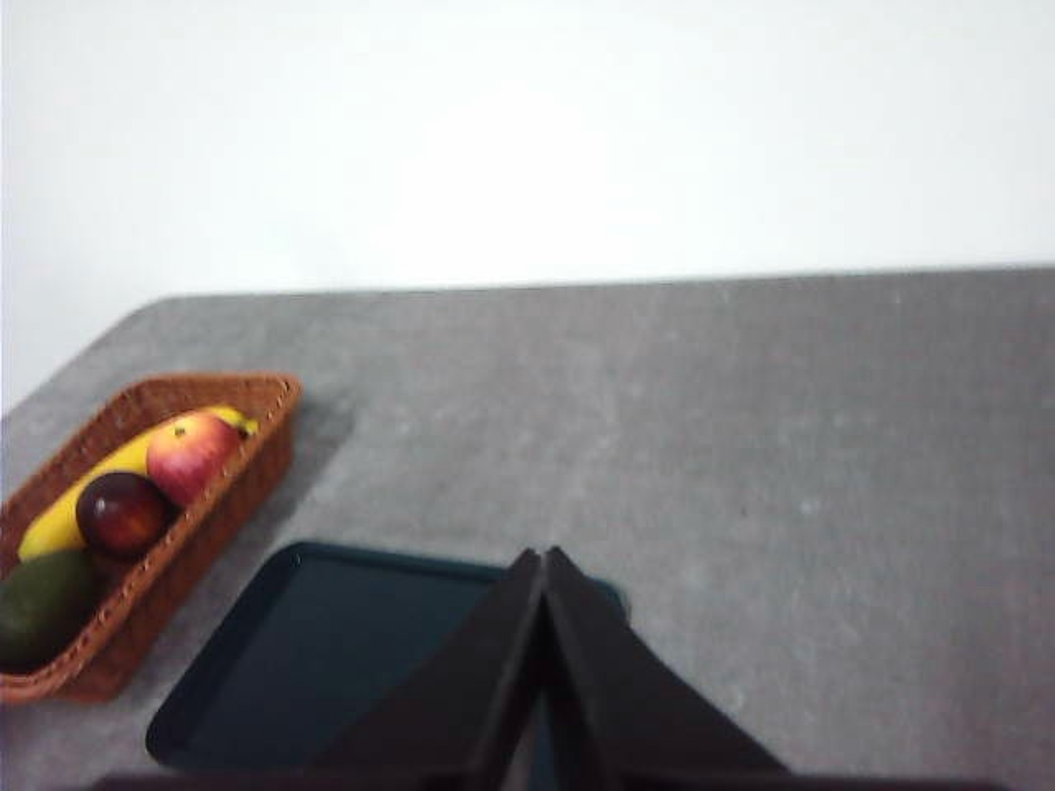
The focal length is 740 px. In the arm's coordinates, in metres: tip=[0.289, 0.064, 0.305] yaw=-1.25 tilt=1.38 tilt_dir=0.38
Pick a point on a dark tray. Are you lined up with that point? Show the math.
Dark tray: pixel (315, 659)
Spot straight below the gripper: below the picture
Error right in the picture ≈ -0.214 m
Error up in the picture ≈ 0.210 m
Picture right, in the arm's axes = (cos(yaw), sin(yaw)) = (cos(-1.25), sin(-1.25)) = (0.315, -0.949)
Picture up, in the arm's axes = (-sin(yaw), cos(yaw)) = (0.949, 0.315)
Move = error right · picture right + error up · picture up = -0.214 · (0.315, -0.949) + 0.210 · (0.949, 0.315) = (0.132, 0.269) m
Target = tip + move = (0.289, 0.064) + (0.132, 0.269) = (0.421, 0.333) m
Length of the move = √(0.132² + 0.269²) = 0.300 m
Lined up (within 0.02 m)? 0.300 ≥ 0.02, so no
